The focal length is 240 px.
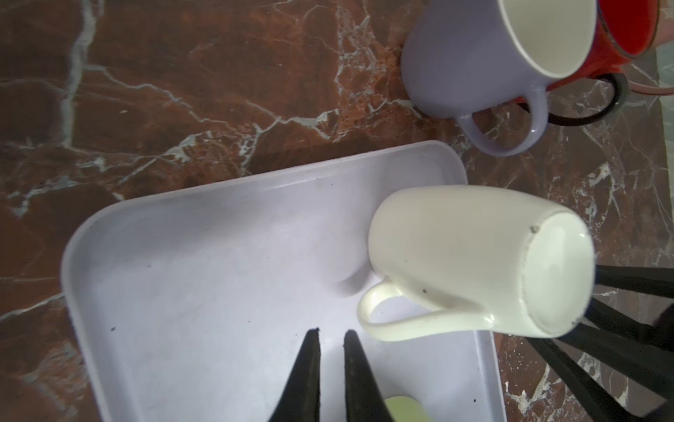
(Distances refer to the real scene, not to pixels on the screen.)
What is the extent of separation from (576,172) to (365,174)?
28.8 cm

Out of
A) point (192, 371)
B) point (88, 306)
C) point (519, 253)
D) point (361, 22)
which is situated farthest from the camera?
point (361, 22)

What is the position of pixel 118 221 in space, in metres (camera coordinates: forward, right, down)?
(0.129, -0.119, 0.006)

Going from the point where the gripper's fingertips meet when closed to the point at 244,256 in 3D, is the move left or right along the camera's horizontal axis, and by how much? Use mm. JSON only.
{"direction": "left", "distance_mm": 59}

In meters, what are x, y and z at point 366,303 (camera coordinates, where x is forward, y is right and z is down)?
(0.151, 0.019, 0.055)

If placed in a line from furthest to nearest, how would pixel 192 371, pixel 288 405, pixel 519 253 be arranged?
pixel 192 371 → pixel 519 253 → pixel 288 405

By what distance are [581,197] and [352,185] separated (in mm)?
309

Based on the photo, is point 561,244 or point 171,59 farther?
point 171,59

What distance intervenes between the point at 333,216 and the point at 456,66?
12.3cm

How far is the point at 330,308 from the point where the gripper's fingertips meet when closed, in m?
0.083

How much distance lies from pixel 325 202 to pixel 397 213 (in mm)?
52

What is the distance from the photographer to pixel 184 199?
13.7 centimetres

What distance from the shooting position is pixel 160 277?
0.455ft

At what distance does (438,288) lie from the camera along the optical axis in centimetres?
12.4

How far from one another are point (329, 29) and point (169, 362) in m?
0.233

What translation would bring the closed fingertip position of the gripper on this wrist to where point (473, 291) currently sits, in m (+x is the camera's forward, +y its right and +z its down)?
(0.016, 0.064, -0.016)

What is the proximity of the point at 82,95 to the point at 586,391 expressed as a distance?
0.305 metres

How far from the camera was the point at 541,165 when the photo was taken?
0.263m

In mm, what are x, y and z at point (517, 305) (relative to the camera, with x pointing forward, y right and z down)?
(97, 75, 37)

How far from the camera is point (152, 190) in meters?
0.140

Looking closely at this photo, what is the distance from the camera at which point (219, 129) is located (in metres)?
0.152

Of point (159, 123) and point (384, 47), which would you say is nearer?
point (159, 123)

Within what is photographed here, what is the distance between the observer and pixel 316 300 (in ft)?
0.562

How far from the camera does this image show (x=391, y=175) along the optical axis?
192mm

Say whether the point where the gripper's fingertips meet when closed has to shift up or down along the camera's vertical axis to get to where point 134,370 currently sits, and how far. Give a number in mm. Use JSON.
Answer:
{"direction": "down", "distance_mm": 35}

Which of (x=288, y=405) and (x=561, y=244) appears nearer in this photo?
(x=288, y=405)

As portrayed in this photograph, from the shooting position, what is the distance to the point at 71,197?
0.417 ft
